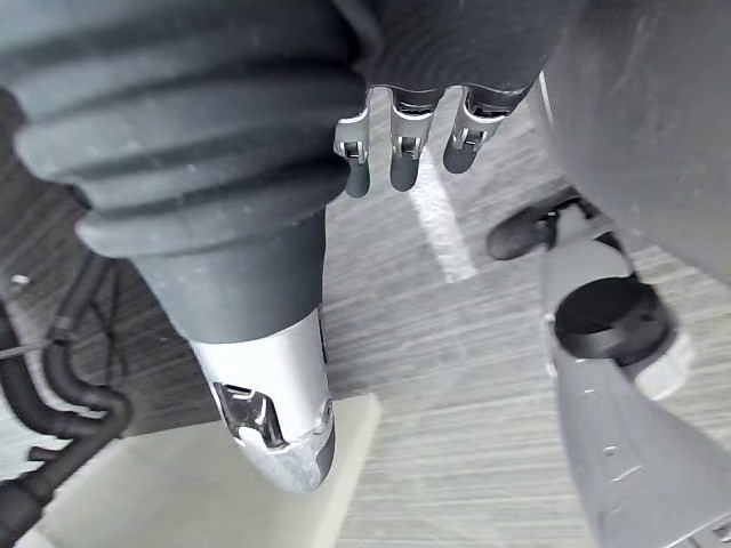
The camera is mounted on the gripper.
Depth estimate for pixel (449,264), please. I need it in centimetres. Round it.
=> Maybe 65 cm.
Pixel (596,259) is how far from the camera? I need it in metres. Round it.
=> Depth: 0.35 m.
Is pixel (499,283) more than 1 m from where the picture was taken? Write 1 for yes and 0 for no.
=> 0
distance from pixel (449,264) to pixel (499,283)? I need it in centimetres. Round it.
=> 10 cm
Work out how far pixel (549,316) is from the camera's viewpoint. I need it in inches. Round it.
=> Around 13 in.
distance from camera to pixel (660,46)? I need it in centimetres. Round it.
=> Estimated at 12 cm.
